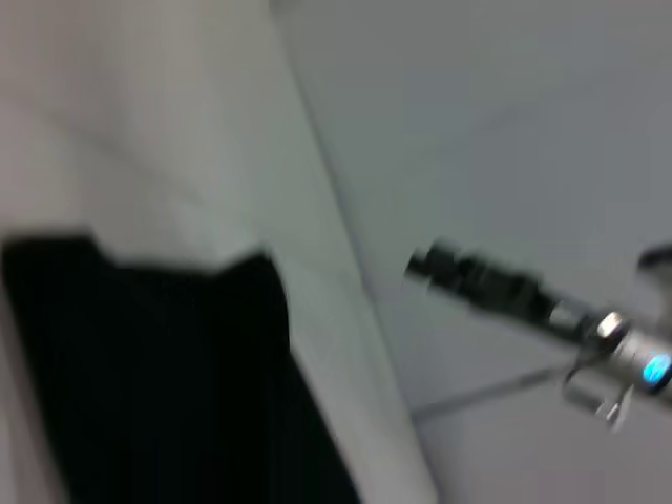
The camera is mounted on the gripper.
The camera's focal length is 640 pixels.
Out of point x=263, y=132 and the shirt near x=167, y=389, which is closer in? -> The shirt near x=167, y=389
If you stretched a string from point x=23, y=179 straight to the shirt near x=167, y=389, how long would it be? No need to be exact. Don't use digits. -> Fourteen centimetres
In terms of depth, which comes first from the camera: point x=23, y=179 or point x=446, y=436? -> Point x=23, y=179
